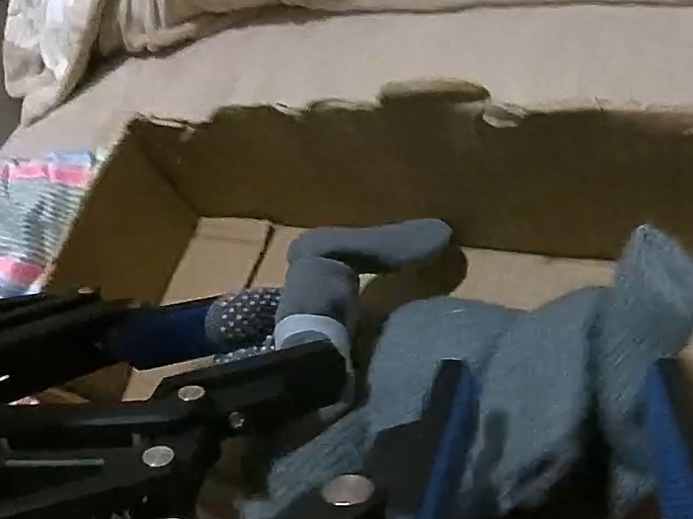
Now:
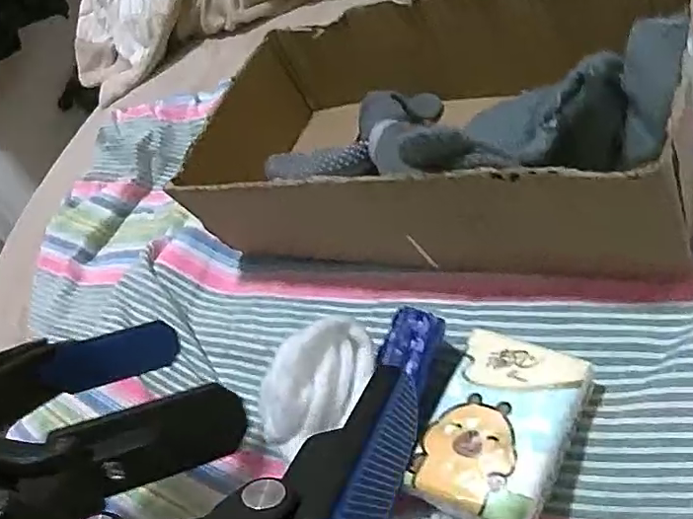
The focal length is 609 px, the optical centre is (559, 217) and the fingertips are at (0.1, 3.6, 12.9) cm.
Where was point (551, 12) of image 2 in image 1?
[512, 147]
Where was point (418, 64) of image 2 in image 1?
[322, 183]
